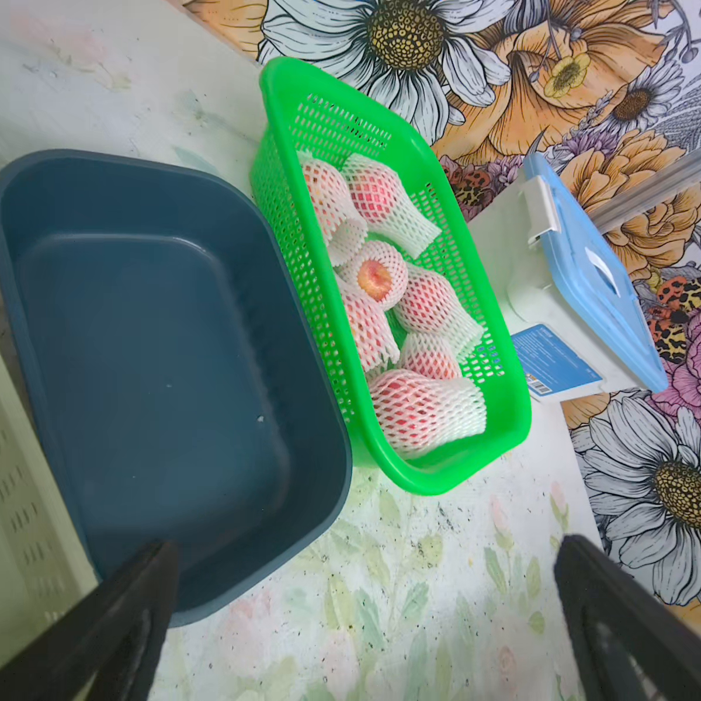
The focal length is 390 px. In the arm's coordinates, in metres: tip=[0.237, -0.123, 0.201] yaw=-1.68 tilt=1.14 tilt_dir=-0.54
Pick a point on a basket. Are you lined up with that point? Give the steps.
Basket: at (323, 120)
Where the gripper would land if lowered straight down: (140, 567)
Error right in the picture ~ 0.063 m
Error up in the picture ~ 0.388 m
Picture right, in the arm's axes = (cos(yaw), sin(yaw)) = (cos(-1.68), sin(-1.68)) = (-0.109, -0.994)
Picture up, in the arm's axes = (-sin(yaw), cos(yaw)) = (0.994, -0.109)
Move = error right * picture right + error up * picture up = 0.063 * (-0.109, -0.994) + 0.388 * (0.994, -0.109) = (0.379, -0.105) m
Goal = tip + move = (0.237, -0.123) + (0.379, -0.105) = (0.616, -0.228) m
Distance to move = sqrt(0.379**2 + (-0.105)**2) = 0.393 m
Lined up (within 0.02 m)? 0.393 >= 0.02, so no
